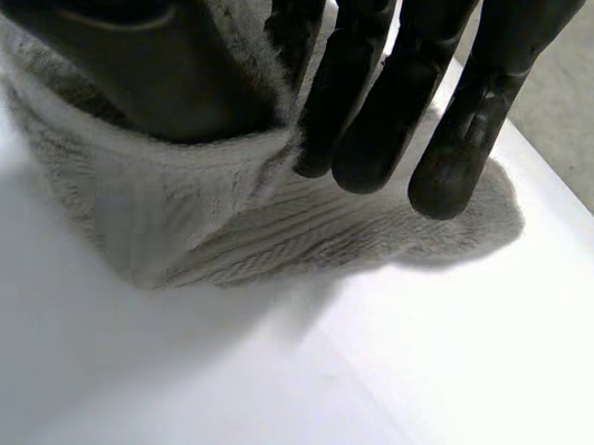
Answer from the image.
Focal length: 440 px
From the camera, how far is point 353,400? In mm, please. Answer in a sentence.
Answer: In camera coordinates, point 353,400 has a depth of 215 millimetres.
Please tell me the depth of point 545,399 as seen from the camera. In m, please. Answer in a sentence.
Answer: Relative to the camera, point 545,399 sits at a depth of 0.305 metres.
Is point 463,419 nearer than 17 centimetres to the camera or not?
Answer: no
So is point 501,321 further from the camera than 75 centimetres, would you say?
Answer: no
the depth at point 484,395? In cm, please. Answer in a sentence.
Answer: From where the picture was taken, point 484,395 is about 27.1 centimetres away.
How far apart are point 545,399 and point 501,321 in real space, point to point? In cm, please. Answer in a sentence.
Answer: The estimated distance from point 501,321 to point 545,399 is 5.9 centimetres.
